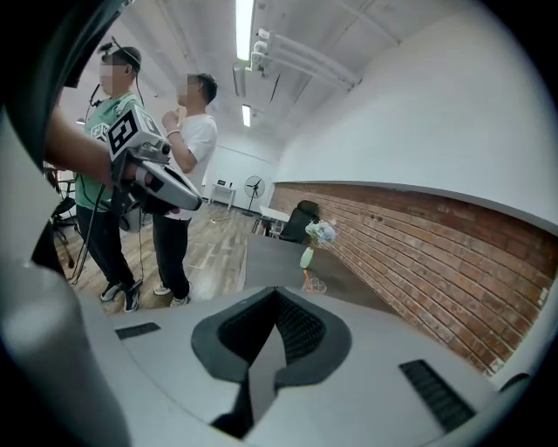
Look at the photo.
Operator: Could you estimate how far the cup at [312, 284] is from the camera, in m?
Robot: roughly 0.518 m
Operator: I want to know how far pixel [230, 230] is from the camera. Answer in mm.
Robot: roughly 2840 mm
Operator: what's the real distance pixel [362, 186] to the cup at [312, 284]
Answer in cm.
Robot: roughly 98.4 cm
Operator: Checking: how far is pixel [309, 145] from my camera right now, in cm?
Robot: roughly 219.5 cm
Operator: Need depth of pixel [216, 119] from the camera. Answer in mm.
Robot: roughly 3781 mm
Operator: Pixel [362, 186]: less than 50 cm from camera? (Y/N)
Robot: N
